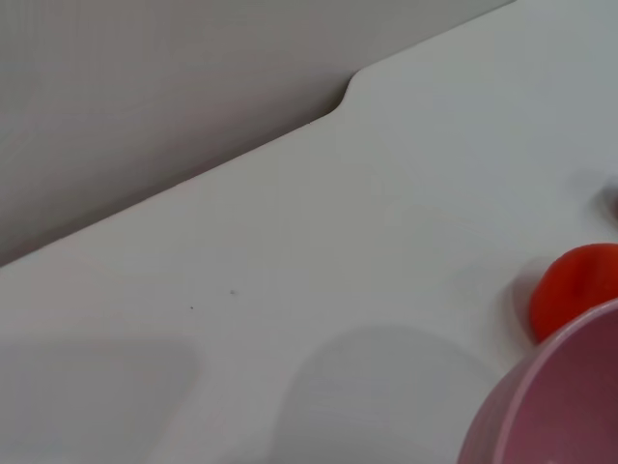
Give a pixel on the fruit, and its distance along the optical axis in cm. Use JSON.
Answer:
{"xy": [575, 288], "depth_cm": 33.5}

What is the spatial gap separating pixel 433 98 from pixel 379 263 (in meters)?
0.17

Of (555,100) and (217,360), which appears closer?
(217,360)

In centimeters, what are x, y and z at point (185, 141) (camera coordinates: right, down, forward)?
(-7.5, -6.0, 37.8)

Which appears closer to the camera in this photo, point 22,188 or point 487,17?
point 22,188

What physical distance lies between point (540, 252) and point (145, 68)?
0.886ft

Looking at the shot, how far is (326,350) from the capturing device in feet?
1.04

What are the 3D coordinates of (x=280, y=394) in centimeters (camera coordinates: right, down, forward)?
(-1.1, 8.1, 29.8)

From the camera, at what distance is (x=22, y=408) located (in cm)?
27.0

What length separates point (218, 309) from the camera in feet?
1.04

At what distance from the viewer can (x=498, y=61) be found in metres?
0.50

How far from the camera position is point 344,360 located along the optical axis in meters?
0.32

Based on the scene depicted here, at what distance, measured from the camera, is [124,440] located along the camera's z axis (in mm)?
271

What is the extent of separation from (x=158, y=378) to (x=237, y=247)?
8.8cm

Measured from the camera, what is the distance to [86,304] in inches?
12.00

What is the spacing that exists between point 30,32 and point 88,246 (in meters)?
0.12

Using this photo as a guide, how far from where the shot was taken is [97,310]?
0.30 metres
